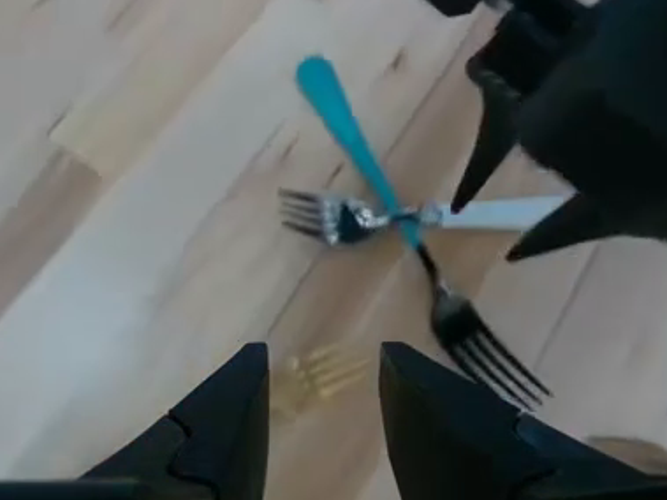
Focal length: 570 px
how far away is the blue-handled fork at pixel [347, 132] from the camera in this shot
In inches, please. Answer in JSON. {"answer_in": 11.7}
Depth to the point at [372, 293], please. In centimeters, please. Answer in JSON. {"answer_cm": 28.1}
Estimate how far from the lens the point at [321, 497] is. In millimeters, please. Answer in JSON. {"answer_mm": 250}
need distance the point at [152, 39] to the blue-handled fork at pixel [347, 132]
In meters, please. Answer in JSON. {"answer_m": 0.109}
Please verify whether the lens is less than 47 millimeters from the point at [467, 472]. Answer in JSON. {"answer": false}
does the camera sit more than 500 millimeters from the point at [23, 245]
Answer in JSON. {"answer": false}
